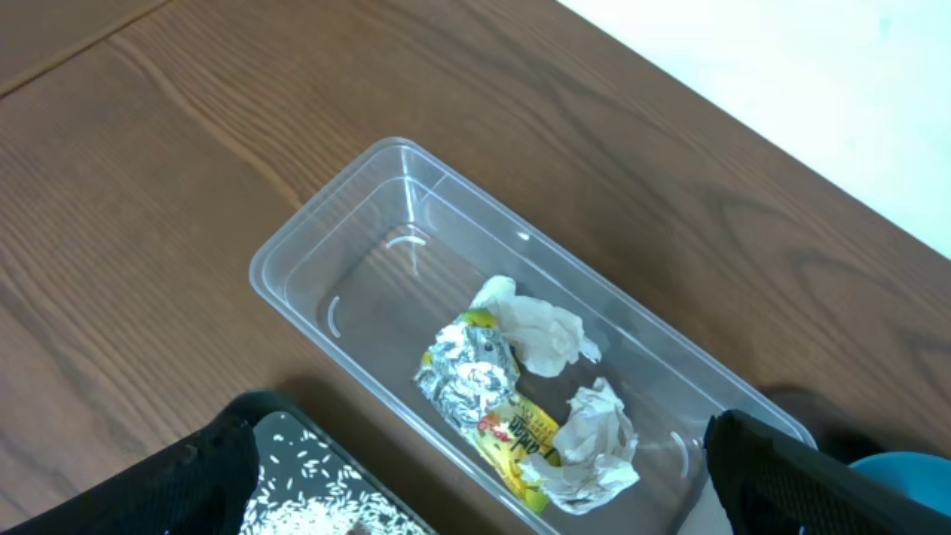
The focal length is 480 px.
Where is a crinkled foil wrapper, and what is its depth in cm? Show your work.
Position in the image: (467, 378)
Edge pixels: (431, 401), (502, 340)
Size in pixels = sqrt((502 - 431)^2 + (401 - 340)^2) = 94 px
Real size: about 6.5 cm
Distance = focal length * real size / size in pixels = 480 * 6.5 / 94 = 33.2 cm
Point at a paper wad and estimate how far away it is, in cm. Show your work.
Position in the image: (596, 440)
Edge pixels: (555, 502), (623, 415)
Size in pixels = sqrt((623 - 555)^2 + (502 - 415)^2) = 110 px
Real size: about 7.4 cm
Distance = focal length * real size / size in pixels = 480 * 7.4 / 110 = 32.3 cm
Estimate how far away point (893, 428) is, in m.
0.37
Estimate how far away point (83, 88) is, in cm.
41.8
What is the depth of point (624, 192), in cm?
43.1
